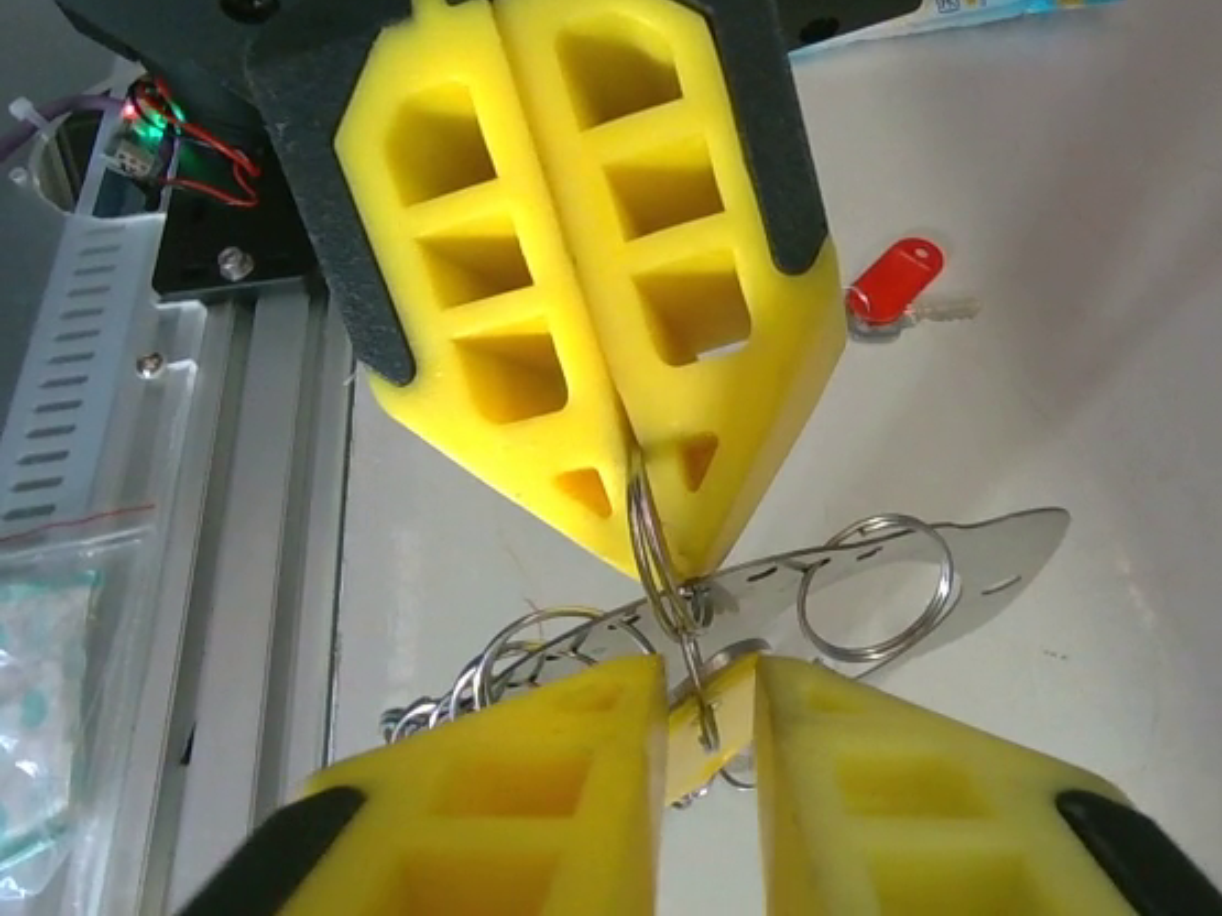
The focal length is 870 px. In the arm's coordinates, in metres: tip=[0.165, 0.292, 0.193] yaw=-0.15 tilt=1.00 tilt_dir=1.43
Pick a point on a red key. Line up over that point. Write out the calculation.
Red key: pixel (890, 276)
Going straight down, the gripper lands at: (713, 823)
Gap right in the image ≈ 0.070 m
Gap up in the image ≈ 0.195 m
Image right, in the arm's axes = (cos(yaw), sin(yaw)) = (cos(-0.15), sin(-0.15)) = (0.989, -0.149)
Image up, in the arm's axes = (-sin(yaw), cos(yaw)) = (0.149, 0.989)
Move = gap right × image right + gap up × image up = 0.070 × (0.989, -0.149) + 0.195 × (0.149, 0.989) = (0.098, 0.182) m
Goal = tip + move = (0.165, 0.292) + (0.098, 0.182) = (0.263, 0.474) m
Distance to move = √(0.098² + 0.182²) = 0.207 m
Lined up already (within 0.02 m)? 0.207 ≥ 0.02, so no
